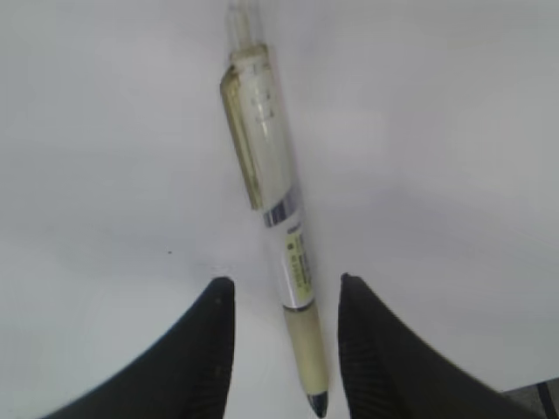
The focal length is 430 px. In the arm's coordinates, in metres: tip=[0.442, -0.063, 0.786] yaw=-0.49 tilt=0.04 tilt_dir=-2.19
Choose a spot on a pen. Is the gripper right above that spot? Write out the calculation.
Pen: at (275, 236)
Spot straight below the gripper: (287, 271)
Error right in the image ≈ -0.004 m
Error up in the image ≈ 0.012 m
Image right, in the arm's axes = (cos(yaw), sin(yaw)) = (cos(-0.49), sin(-0.49)) = (0.882, -0.471)
Image up, in the arm's axes = (-sin(yaw), cos(yaw)) = (0.471, 0.882)
Move = error right × image right + error up × image up = -0.004 × (0.882, -0.471) + 0.012 × (0.471, 0.882) = (0.002, 0.012) m
New position = tip + move = (0.442, -0.063) + (0.002, 0.012) = (0.444, -0.051) m
Distance to move = √(0.002² + 0.012²) = 0.012 m
Lined up (within 0.02 m)? 0.012 < 0.02, so yes
